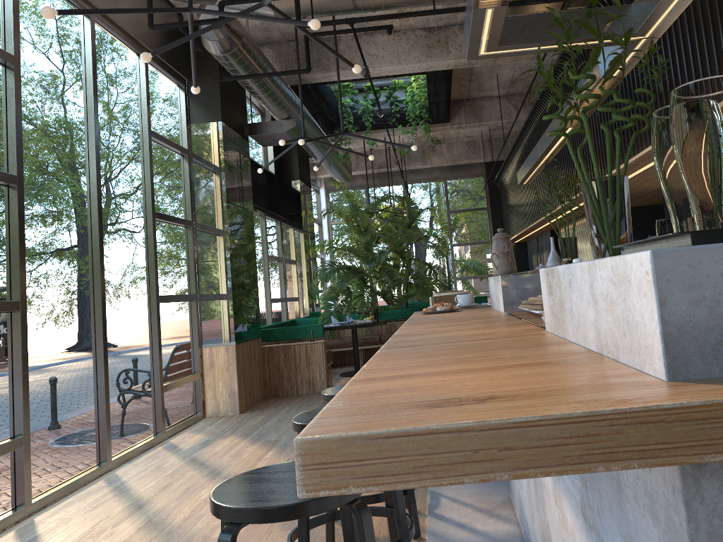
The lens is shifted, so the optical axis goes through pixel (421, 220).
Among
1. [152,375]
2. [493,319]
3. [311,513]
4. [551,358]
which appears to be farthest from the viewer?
[152,375]

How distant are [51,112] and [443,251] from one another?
11144 millimetres

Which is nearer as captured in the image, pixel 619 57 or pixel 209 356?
pixel 619 57

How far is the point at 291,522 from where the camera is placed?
3353mm

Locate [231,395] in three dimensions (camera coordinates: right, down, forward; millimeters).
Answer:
(-2061, 1905, 6833)

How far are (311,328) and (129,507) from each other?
407 centimetres

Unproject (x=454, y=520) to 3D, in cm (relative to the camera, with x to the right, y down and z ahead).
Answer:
(15, 133, 278)

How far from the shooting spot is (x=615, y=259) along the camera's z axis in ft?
2.86

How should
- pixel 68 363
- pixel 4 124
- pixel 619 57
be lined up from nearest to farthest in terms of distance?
pixel 619 57, pixel 4 124, pixel 68 363

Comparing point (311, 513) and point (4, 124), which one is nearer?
point (311, 513)

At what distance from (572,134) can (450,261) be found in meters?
12.4

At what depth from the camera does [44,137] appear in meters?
4.53

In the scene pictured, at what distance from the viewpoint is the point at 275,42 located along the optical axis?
26.2 feet

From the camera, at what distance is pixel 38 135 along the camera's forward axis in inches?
175

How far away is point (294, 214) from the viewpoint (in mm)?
11063

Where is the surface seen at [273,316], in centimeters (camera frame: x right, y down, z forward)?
(-240, 156, 1020)

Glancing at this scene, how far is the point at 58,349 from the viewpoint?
4450 millimetres

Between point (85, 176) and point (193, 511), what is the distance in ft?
9.20

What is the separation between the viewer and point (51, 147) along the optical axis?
4595 mm

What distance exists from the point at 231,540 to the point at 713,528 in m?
1.16

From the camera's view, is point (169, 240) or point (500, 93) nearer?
point (169, 240)

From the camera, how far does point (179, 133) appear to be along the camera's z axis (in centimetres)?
702

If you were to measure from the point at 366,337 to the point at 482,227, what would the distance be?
5794 mm
